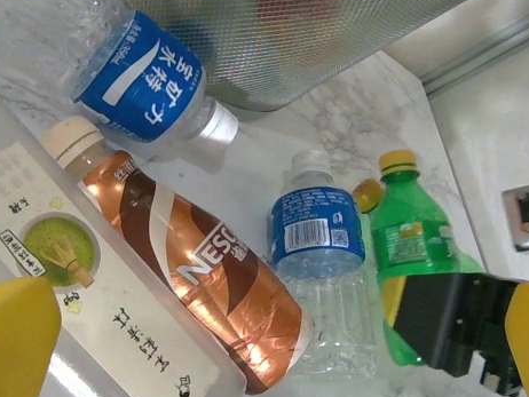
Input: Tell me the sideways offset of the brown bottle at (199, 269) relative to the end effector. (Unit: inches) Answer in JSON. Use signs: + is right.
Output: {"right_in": -1.5}
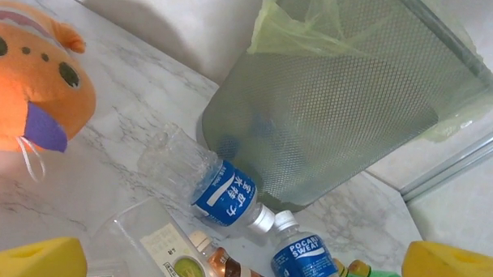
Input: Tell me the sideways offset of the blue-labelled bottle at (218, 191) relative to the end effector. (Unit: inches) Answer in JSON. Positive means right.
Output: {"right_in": -1.1}
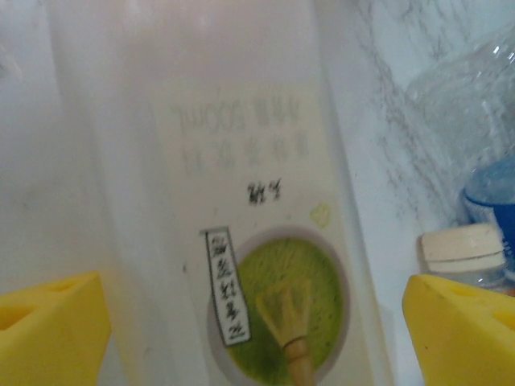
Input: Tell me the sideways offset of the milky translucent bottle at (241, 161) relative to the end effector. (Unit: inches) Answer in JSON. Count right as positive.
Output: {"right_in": -0.3}
